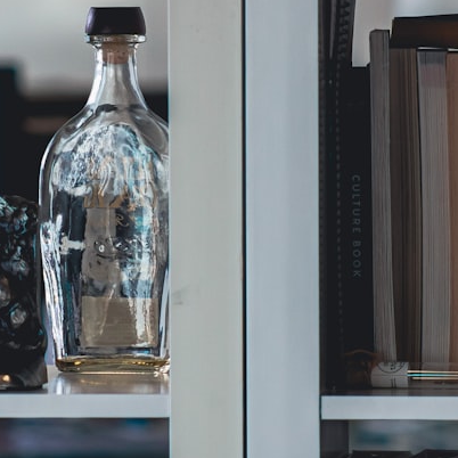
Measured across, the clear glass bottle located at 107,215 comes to 0.09 m.
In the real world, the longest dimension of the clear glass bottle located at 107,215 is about 0.26 m.
